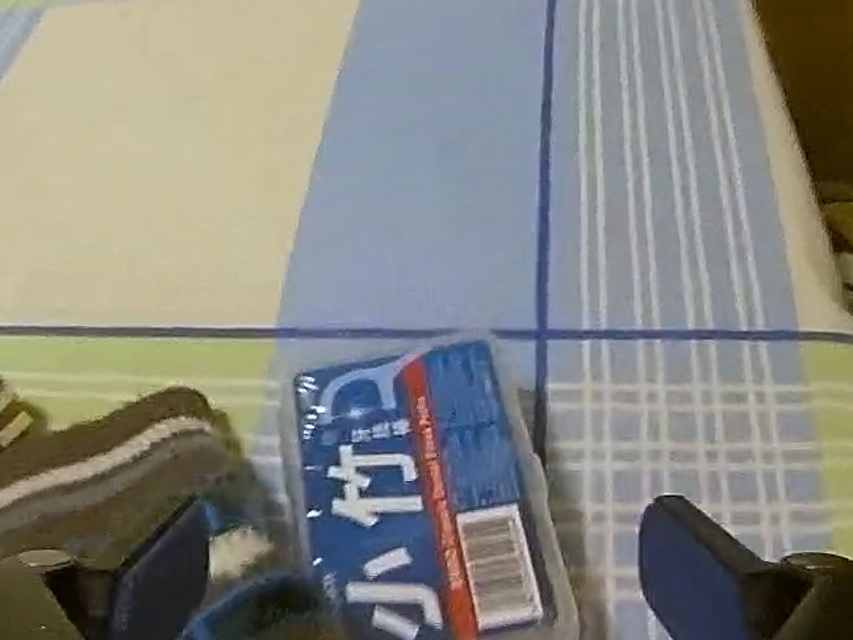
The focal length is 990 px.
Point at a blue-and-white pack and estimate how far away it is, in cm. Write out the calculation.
Location: (421, 492)
Opposite edges: (309, 555), (545, 496)
Size in pixels = √((545 − 309)² + (555 − 496)²) = 243 px
Real size ≈ 5.3 cm
Depth = focal length × real size / size in pixels = 990 × 5.3 / 243 = 21.6 cm
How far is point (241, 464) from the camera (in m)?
0.234
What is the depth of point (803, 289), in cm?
27.6
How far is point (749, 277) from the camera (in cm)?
28.1
